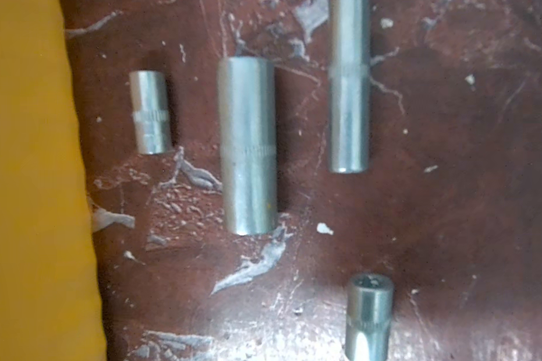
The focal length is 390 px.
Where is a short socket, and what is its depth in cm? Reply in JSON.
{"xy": [370, 287], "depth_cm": 11.9}
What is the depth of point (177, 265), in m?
0.145
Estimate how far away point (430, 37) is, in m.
0.112
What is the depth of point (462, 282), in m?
0.124
